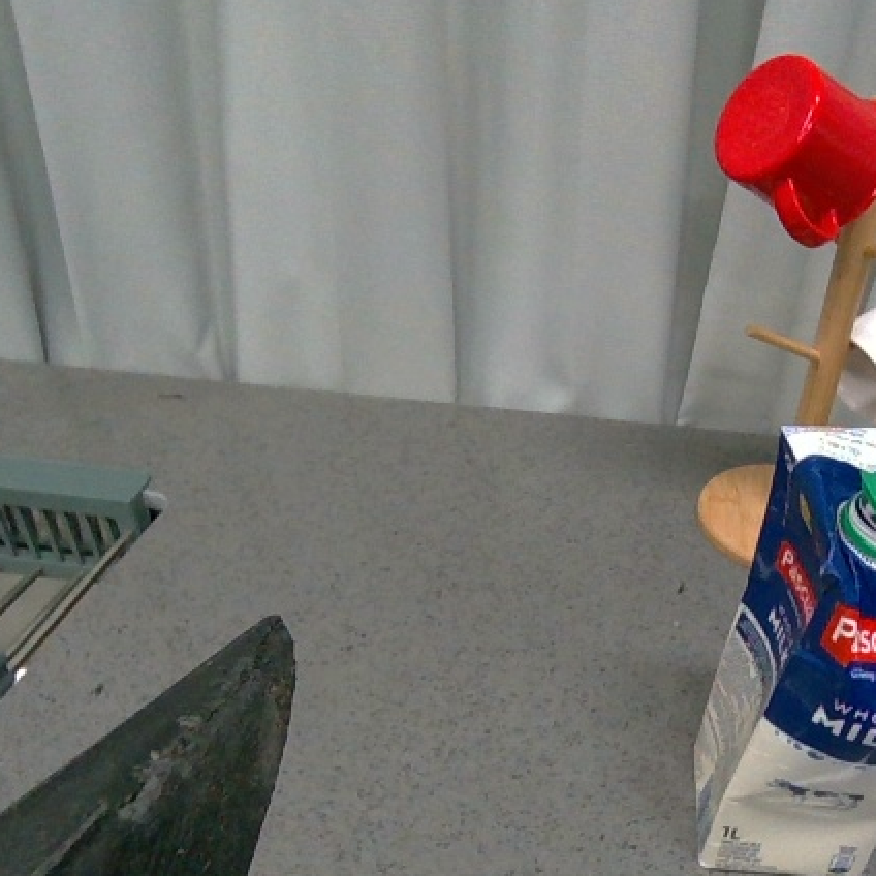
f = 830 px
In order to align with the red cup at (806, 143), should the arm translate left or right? right
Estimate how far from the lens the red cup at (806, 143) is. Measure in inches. 15.6 inches
